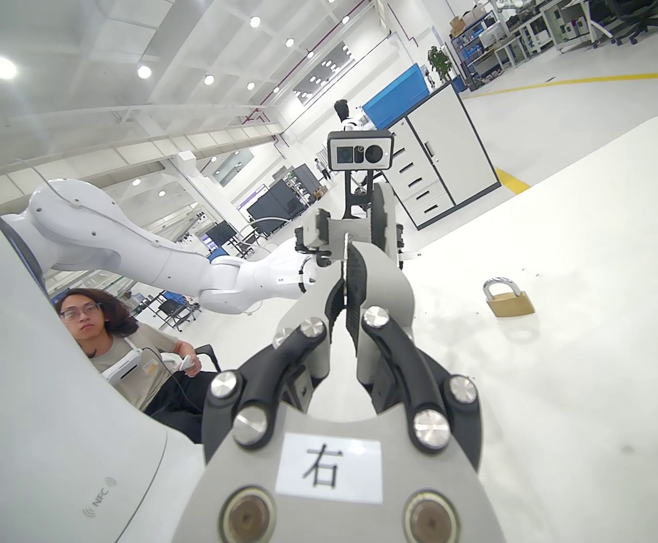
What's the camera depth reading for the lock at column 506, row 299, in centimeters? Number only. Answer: 29
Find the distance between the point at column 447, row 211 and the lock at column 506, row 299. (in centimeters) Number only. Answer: 203
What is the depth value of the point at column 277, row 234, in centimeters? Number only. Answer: 617
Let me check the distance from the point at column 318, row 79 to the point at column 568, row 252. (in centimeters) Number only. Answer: 738
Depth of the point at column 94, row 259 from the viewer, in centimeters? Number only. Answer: 39
